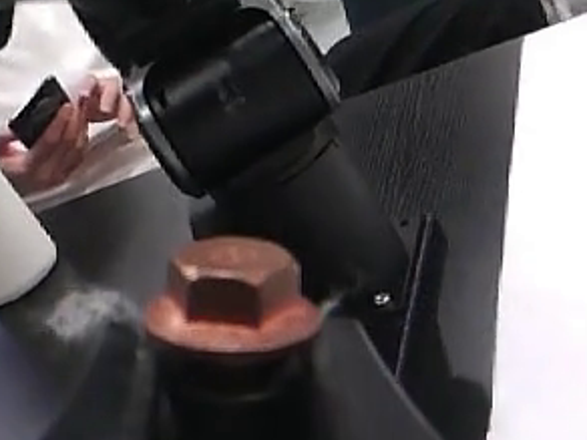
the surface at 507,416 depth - 44.4 centimetres.
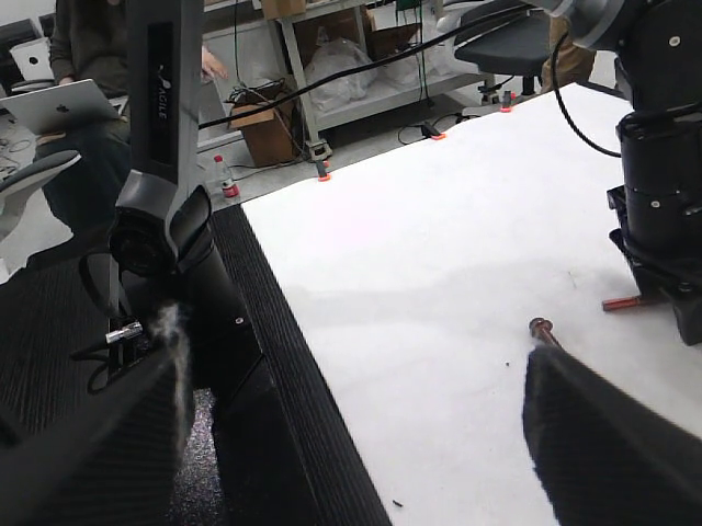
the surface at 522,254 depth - 60.3 centimetres.
